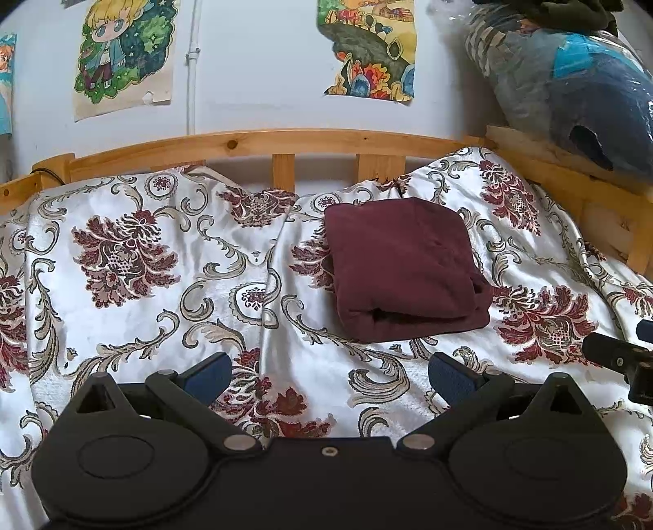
range to the spot at pixel [287, 370] (centimetres):
27
depth at the spot at pixel [483, 482] (centimetres):
4
the spot at pixel [90, 327] depth value (centimetres):
25
camera depth of the spot at pixel [97, 297] (centimetres):
28
the spot at pixel [435, 268] z-depth (centimetres):
33
measured depth of the spot at pixel [277, 199] (centimetres):
57
